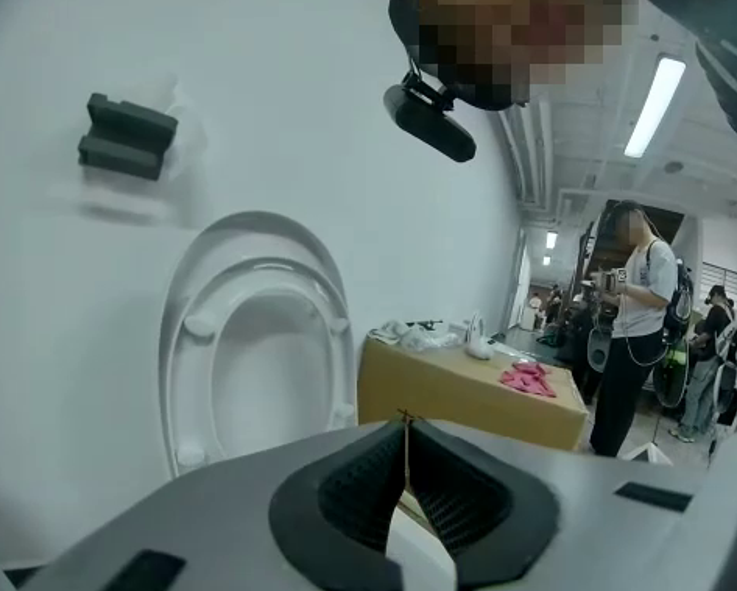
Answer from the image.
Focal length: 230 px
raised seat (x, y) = [256, 343]
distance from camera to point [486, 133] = 1.57 m.
